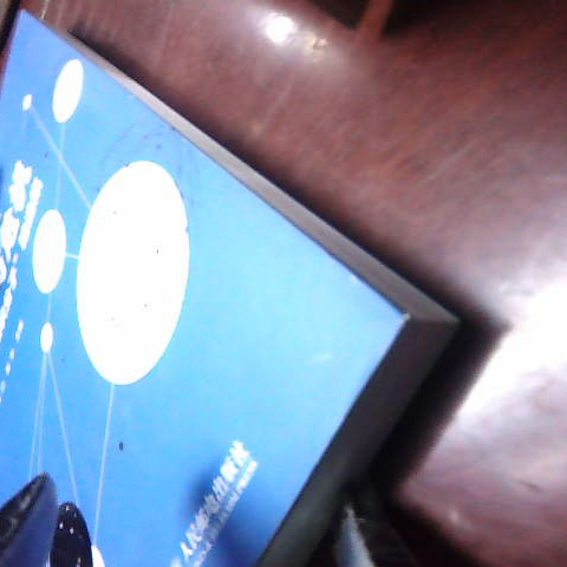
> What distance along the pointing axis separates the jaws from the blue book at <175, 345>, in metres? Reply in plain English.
Moving straight along its axis, the tool tip reaches the level of the blue book at <175, 345> after 0.03 metres.
